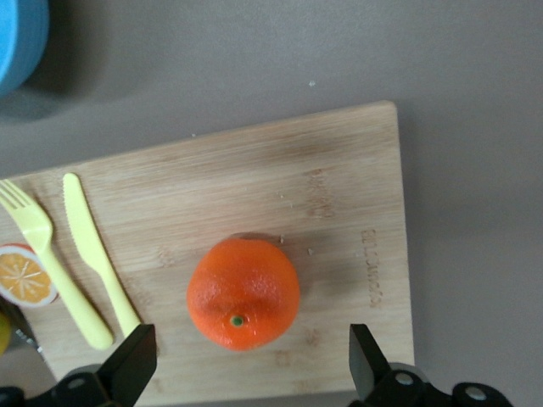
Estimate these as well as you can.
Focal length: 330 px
> One statement says the fork seen at [47, 259] is right of the image centre; another says it is left. Which should be accepted, the second or the first?
[1] the second [2] the first
[1]
> Moving the fork seen at [47, 259] which way, left or right, would make it less off-centre in the picture?
[1] right [2] left
[1]
